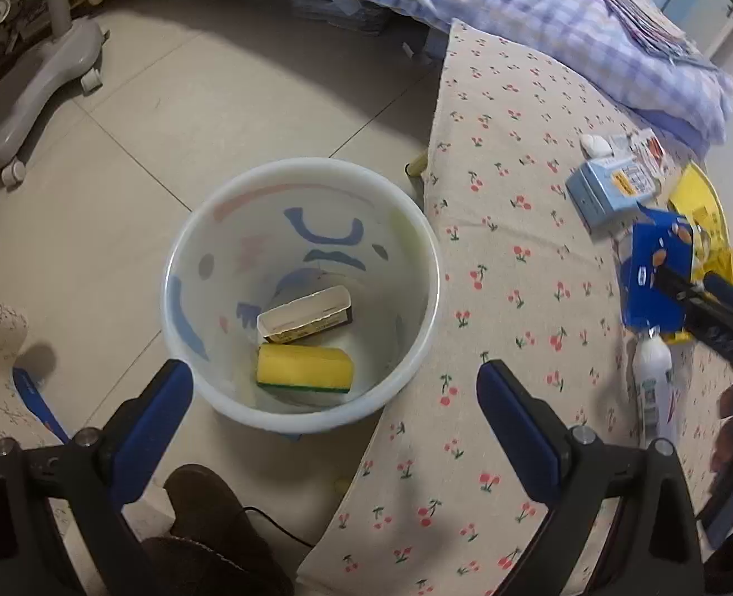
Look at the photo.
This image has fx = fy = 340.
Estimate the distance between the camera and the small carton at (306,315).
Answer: ~32.0cm.
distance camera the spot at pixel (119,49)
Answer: ~59.9cm.
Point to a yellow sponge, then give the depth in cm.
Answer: (303,369), 30.4cm
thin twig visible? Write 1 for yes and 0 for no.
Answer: 0
